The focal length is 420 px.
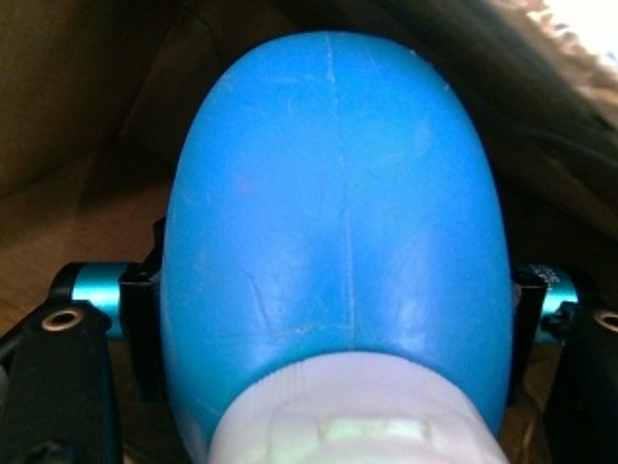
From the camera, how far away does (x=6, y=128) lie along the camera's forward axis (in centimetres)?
9.1

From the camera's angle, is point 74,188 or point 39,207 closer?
point 39,207

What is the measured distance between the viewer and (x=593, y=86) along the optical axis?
0.051 meters

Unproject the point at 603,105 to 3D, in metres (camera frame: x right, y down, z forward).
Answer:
(0.035, -0.015, 0.052)

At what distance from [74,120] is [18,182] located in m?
0.029

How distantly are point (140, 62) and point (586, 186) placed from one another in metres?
0.164

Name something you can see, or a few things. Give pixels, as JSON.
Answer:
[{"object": "blue bulb", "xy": [335, 232]}]

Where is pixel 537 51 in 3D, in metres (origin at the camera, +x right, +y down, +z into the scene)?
(0.026, -0.021, 0.050)

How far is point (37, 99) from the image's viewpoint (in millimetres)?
99

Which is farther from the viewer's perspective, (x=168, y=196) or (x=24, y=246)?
(x=168, y=196)

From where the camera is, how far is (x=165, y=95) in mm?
201

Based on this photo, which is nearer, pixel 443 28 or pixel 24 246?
pixel 443 28

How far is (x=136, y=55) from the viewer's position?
16.1cm

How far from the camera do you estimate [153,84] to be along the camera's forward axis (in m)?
0.198

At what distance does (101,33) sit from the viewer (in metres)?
0.116

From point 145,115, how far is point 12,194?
0.101 meters

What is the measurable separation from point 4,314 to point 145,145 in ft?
0.468

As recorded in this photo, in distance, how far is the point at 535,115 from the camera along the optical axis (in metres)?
0.070
